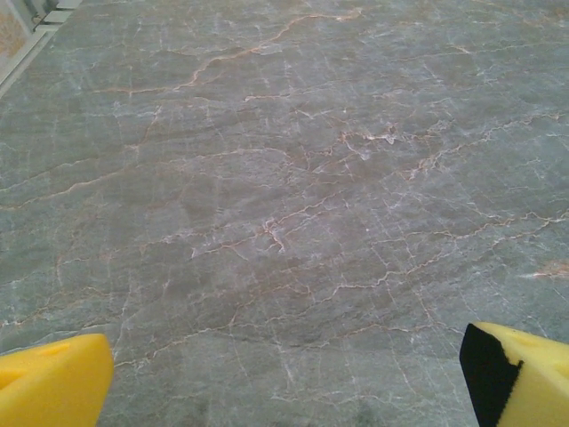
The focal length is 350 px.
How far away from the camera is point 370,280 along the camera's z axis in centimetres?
18.2

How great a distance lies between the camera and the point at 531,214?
204 millimetres

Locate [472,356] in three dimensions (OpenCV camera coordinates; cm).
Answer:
(5.2, 3.9, 9.4)

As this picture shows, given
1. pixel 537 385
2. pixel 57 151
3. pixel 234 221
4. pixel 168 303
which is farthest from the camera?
pixel 57 151

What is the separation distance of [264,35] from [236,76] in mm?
66

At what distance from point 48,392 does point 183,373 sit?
93 mm

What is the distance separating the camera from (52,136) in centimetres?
24.7

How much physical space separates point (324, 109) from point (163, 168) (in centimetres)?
12.3

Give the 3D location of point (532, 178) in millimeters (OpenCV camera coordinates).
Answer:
(160, -23, 220)

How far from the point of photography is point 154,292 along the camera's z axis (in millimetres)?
180

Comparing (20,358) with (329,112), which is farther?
(329,112)

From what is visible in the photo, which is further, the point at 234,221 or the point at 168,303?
the point at 234,221

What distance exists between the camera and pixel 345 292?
0.587 feet

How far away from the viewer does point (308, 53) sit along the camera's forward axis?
301 millimetres

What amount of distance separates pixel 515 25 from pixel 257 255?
1.098ft

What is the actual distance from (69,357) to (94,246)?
0.13 m

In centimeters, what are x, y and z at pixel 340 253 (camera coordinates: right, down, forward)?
(3.3, 2.2, 19.1)

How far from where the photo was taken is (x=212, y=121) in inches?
9.97

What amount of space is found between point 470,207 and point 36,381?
21.7 centimetres

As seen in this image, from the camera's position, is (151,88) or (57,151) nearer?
(57,151)

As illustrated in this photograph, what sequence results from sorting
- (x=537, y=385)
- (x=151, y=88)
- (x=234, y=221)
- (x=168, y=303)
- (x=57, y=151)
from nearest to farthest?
1. (x=537, y=385)
2. (x=168, y=303)
3. (x=234, y=221)
4. (x=57, y=151)
5. (x=151, y=88)

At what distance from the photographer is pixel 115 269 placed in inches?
7.37

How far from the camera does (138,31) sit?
32.6 cm
